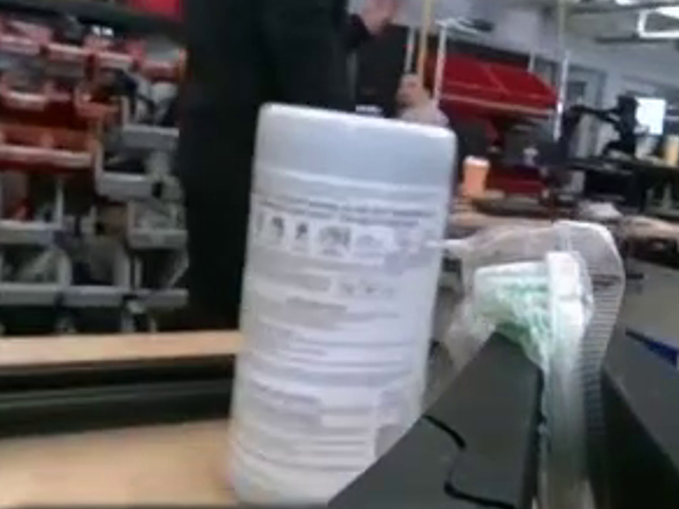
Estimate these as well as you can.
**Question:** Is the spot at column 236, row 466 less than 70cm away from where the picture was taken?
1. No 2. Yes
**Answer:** 2

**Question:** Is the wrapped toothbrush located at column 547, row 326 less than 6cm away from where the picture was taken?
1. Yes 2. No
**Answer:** 2

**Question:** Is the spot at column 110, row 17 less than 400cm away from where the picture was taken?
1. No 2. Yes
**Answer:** 2

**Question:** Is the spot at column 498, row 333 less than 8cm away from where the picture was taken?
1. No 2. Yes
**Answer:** 1

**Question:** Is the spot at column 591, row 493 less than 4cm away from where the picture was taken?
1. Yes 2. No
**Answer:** 2

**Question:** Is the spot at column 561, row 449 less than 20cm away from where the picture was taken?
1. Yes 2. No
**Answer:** 1

